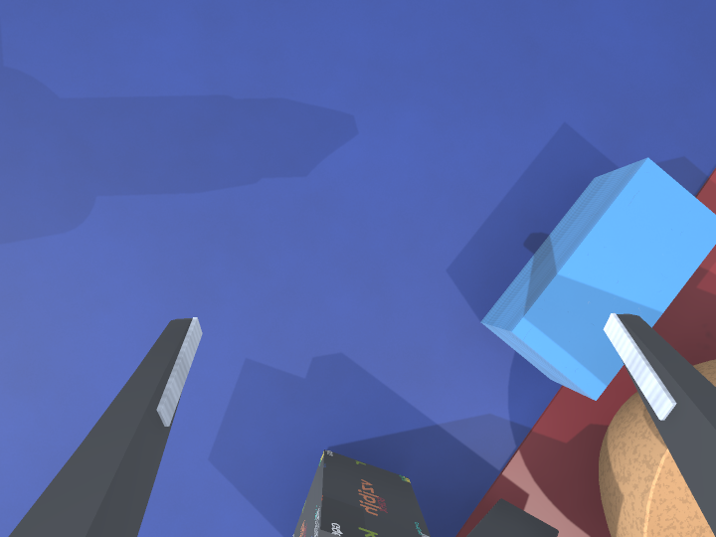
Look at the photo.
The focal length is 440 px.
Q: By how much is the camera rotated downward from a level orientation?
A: 87 deg
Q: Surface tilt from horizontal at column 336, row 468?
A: 90 deg
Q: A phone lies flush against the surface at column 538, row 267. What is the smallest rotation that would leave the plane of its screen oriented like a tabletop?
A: 90 deg
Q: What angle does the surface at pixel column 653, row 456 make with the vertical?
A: 4 deg
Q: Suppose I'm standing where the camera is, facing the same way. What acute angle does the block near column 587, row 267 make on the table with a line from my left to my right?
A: 51 deg
